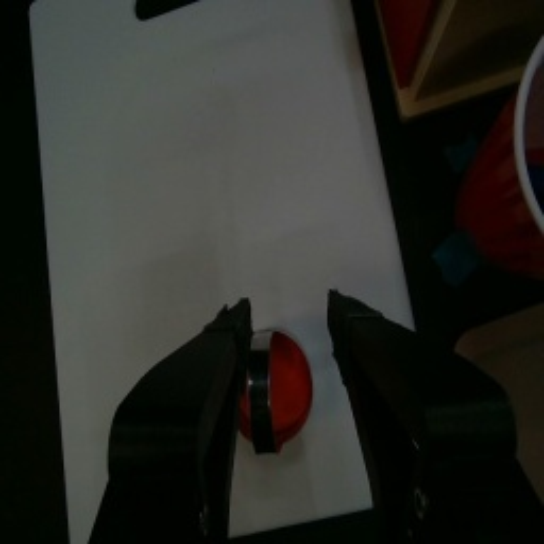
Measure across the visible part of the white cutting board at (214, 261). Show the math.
Real size: about 26.3 cm
Edges: (52, 274), (395, 248)
Size in the image = sqrt((395 - 52)^2 + (274 - 248)^2) = 344 px
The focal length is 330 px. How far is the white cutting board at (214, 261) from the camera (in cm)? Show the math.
Distance from the camera = focal length * real size / size in the image = 330 * 26.3 / 344 = 25.2 cm
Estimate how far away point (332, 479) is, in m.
0.224
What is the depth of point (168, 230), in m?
0.253
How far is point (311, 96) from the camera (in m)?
0.249
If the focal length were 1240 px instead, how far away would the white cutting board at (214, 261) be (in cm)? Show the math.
Distance from the camera = focal length * real size / size in the image = 1240 * 26.3 / 344 = 94.8 cm
